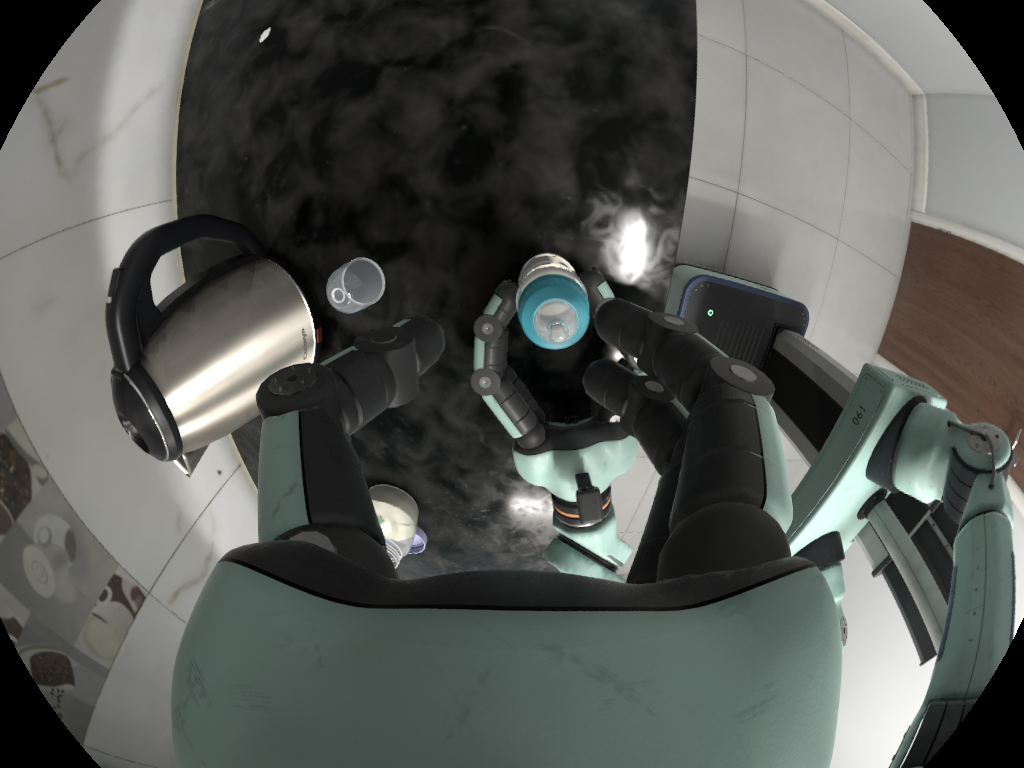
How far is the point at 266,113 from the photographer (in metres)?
0.206

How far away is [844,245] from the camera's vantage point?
887 millimetres

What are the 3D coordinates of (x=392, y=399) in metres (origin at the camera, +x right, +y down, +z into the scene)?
(-0.044, 0.006, 0.118)

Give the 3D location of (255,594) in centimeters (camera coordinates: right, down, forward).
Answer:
(-3.0, 2.5, 2.6)

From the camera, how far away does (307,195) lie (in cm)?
25.7

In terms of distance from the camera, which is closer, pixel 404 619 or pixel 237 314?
pixel 404 619

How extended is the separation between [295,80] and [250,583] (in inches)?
16.20

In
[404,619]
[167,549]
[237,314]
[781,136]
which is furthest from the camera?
[781,136]

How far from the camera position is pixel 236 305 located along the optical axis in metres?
0.211

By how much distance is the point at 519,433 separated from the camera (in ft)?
0.889

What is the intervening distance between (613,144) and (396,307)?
0.251 metres

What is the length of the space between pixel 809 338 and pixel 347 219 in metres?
1.743

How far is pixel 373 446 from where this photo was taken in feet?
1.340

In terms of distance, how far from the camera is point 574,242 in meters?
0.275

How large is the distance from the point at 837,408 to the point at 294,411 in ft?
3.396

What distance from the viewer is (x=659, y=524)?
81mm

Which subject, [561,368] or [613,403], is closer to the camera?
[613,403]

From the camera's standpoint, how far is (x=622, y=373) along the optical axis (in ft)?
0.478

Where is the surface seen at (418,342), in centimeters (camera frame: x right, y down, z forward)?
(-3.7, -1.6, 13.1)

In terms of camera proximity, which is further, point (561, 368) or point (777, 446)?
point (561, 368)

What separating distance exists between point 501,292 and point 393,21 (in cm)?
29.3

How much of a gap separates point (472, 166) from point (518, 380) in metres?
0.193

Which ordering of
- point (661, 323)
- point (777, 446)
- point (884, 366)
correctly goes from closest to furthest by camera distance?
point (777, 446) → point (661, 323) → point (884, 366)
